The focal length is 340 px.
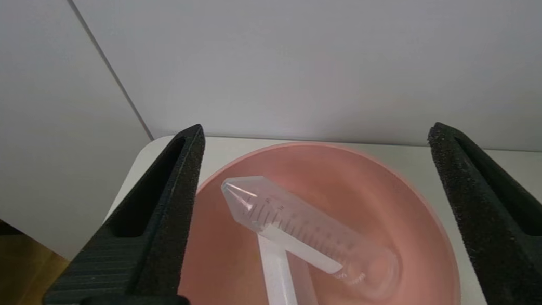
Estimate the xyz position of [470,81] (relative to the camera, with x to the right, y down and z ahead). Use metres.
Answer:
(0.145, -0.052, 0.234)

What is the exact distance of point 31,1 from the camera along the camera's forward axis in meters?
0.232

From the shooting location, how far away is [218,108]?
297 mm

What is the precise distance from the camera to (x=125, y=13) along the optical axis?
232mm

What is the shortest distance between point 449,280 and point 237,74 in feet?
0.644

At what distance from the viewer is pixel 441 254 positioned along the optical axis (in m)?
0.165

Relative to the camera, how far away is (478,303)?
8.49 inches

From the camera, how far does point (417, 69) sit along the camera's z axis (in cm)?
23.2

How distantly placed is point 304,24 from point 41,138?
1.071 feet

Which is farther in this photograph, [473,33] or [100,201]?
[100,201]

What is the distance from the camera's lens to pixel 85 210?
535 mm

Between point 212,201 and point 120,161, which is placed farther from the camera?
point 120,161

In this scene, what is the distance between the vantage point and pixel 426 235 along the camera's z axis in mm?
177

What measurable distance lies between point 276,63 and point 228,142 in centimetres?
10.4

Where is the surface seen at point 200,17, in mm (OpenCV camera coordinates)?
(-47, -91, 225)

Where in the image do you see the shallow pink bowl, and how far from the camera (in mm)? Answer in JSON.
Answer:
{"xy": [417, 231], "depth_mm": 184}

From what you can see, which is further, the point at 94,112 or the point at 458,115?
the point at 94,112

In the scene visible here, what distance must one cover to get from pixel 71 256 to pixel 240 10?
777 millimetres
